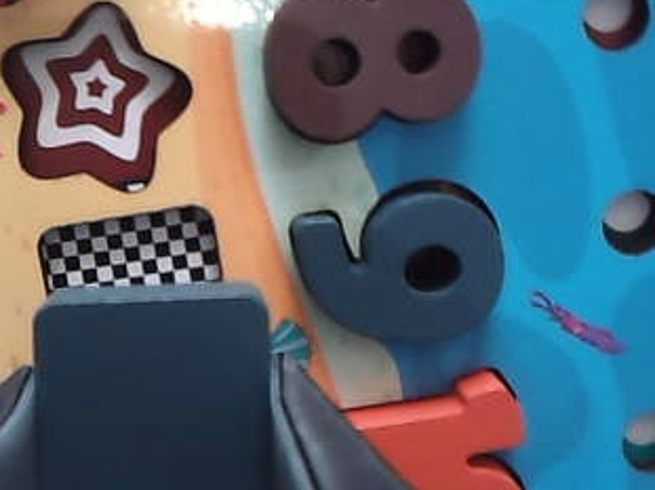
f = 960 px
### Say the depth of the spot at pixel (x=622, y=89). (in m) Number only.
0.188

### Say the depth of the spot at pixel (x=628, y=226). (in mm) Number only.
198

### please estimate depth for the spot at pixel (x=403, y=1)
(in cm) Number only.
17.1

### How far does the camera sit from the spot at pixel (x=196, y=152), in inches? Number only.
7.0

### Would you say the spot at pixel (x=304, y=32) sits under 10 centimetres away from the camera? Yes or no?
no

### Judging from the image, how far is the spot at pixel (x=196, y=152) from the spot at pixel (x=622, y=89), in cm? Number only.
8.1

